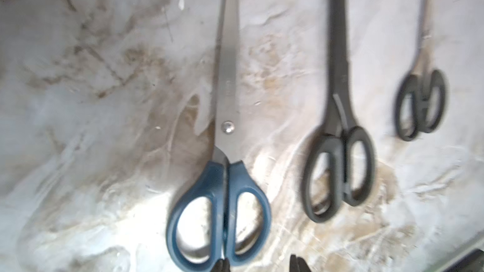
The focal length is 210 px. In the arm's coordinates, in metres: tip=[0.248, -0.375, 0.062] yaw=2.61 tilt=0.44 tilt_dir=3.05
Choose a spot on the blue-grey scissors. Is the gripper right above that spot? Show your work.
Blue-grey scissors: at (224, 180)
Where the gripper would land: (236, 216)
Offset right in the picture ≈ -0.006 m
Offset up in the picture ≈ 0.023 m
Picture right, in the arm's axes = (cos(yaw), sin(yaw)) = (cos(2.61), sin(2.61)) = (-0.862, 0.507)
Picture up, in the arm's axes = (-sin(yaw), cos(yaw)) = (-0.507, -0.862)
Move = offset right * picture right + offset up * picture up = -0.006 * (-0.862, 0.507) + 0.023 * (-0.507, -0.862) = (-0.006, -0.023) m
New position = tip + move = (0.248, -0.375) + (-0.006, -0.023) = (0.242, -0.398) m
Length of the move = sqrt((-0.006)^2 + (-0.023)^2) = 0.024 m
Lined up (within 0.02 m)? 0.024 >= 0.02, so no
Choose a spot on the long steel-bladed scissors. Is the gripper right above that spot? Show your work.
Long steel-bladed scissors: at (343, 133)
Where the gripper would land: (236, 216)
Offset right in the picture ≈ 0.080 m
Offset up in the picture ≈ 0.042 m
Picture right, in the arm's axes = (cos(yaw), sin(yaw)) = (cos(2.61), sin(2.61)) = (-0.862, 0.507)
Picture up, in the arm's axes = (-sin(yaw), cos(yaw)) = (-0.507, -0.862)
Move = offset right * picture right + offset up * picture up = 0.080 * (-0.862, 0.507) + 0.042 * (-0.507, -0.862) = (-0.090, 0.004) m
New position = tip + move = (0.248, -0.375) + (-0.090, 0.004) = (0.158, -0.371) m
Length of the move = sqrt((-0.090)^2 + 0.004^2) = 0.090 m
Lined up (within 0.02 m)? 0.090 >= 0.02, so no
